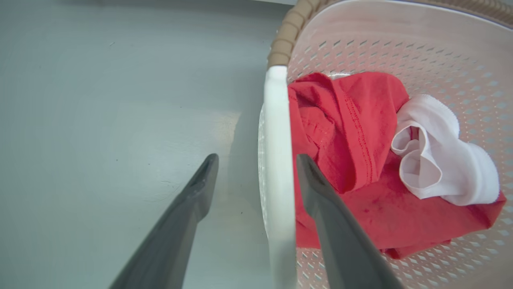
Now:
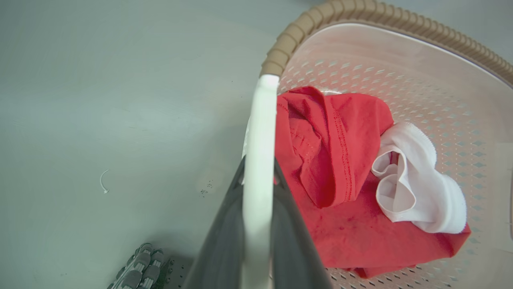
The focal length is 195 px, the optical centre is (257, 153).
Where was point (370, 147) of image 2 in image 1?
moved
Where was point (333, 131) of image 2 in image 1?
moved
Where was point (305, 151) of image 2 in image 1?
moved
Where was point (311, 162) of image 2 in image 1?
moved
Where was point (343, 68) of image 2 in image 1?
moved
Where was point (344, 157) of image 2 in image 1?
moved
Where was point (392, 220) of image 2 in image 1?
moved
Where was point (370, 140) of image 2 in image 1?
moved
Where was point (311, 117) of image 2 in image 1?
moved
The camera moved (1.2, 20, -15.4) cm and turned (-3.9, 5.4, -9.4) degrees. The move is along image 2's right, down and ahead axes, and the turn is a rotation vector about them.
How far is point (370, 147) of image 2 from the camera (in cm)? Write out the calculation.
In image 1: it moved, so can't triangulate
Depth by eye ≈ 18.1 cm
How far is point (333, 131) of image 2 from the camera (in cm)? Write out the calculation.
In image 1: it moved, so can't triangulate
Depth by eye ≈ 16.7 cm
